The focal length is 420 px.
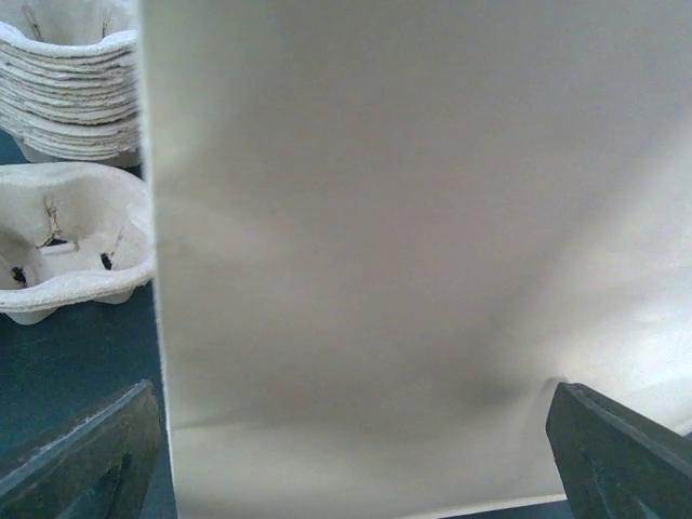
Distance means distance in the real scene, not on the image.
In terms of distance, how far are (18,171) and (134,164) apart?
0.276 ft

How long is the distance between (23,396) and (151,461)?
0.523 feet

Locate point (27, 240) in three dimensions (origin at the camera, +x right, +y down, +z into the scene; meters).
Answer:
(-0.188, -0.012, 0.251)

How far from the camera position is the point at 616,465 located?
0.235 feet

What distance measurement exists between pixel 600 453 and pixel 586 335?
26 mm

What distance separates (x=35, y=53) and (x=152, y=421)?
230 mm

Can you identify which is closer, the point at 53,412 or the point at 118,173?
the point at 53,412

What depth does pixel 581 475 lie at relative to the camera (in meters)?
0.08

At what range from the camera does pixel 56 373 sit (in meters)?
0.21

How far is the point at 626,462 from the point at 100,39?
364 mm

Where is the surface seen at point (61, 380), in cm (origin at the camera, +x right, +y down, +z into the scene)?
(-14.3, 6.1, 21.4)

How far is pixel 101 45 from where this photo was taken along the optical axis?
0.778 ft

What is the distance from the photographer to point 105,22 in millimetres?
288

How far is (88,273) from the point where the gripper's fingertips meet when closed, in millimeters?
174

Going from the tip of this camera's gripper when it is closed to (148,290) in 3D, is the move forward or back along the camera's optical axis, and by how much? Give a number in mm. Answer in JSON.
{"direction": "forward", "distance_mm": 171}

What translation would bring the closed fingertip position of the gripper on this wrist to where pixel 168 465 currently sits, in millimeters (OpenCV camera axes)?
(-87, 66, 107)

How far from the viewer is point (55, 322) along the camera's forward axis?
0.766 feet

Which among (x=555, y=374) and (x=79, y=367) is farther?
(x=79, y=367)

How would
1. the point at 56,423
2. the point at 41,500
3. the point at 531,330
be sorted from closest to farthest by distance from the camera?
the point at 41,500, the point at 531,330, the point at 56,423

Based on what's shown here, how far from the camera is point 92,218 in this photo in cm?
26.7

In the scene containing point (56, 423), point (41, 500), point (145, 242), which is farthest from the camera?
point (145, 242)

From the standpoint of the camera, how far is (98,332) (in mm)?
237

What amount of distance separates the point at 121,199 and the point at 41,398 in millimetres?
119

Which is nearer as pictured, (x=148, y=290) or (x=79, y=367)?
(x=79, y=367)

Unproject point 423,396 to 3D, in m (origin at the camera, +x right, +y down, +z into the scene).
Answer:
(0.019, 0.031, 0.096)

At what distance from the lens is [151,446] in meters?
0.09

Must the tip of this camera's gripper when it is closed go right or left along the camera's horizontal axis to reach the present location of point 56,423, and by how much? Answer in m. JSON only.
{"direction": "left", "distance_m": 0.139}
